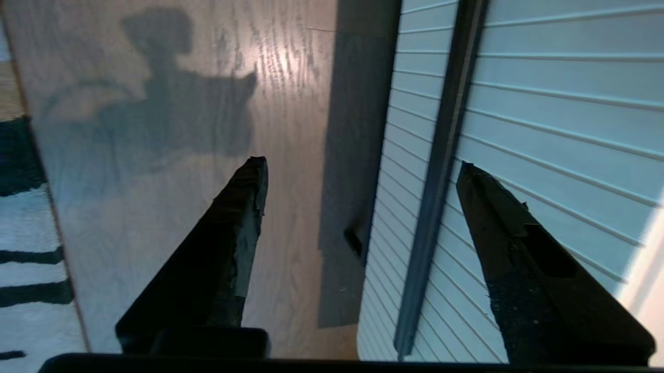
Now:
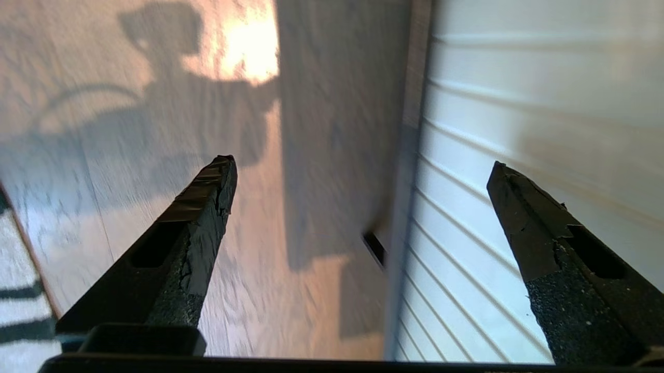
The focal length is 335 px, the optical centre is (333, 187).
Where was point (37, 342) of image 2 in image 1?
[51, 304]
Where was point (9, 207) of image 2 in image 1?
[46, 181]
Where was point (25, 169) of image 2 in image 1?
[63, 150]
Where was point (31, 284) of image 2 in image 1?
[54, 251]
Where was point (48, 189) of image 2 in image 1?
[80, 169]
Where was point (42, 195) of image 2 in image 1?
[74, 173]
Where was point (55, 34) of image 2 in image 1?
[105, 42]
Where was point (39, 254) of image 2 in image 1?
[64, 224]
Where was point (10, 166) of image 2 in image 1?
[52, 147]
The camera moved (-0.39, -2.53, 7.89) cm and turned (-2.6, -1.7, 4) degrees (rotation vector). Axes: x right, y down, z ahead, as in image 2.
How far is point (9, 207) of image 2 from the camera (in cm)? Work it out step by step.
Match in image 1: (46, 181)
Lens distortion: small
Corrected for the turn = (46, 181) rotated by (2.6, 1.7, -4) degrees = (62, 185)
Parallax in x = 62 - 9 = 53 px
Pixels from centre = 62 - 333 = -271 px
Depth = (focal length * move right - pixels from centre * move ahead) / parallax = (335 * (-0.39) - (-271) * 7.89) / 53 = (-130.65 - (-2138.19)) / 53 = 2007.54 / 53 = 37.9 cm
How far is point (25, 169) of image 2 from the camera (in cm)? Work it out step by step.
Match in image 1: (63, 150)
Lens distortion: small
Corrected for the turn = (63, 150) rotated by (2.6, 1.7, -4) degrees = (75, 154)
Parallax in x = 75 - 25 = 50 px
Pixels from centre = 75 - 333 = -258 px
Depth = (focal length * move right - pixels from centre * move ahead) / parallax = (335 * (-0.39) - (-258) * 7.89) / 50 = (-130.65 - (-2035.62)) / 50 = 1904.97 / 50 = 38.1 cm
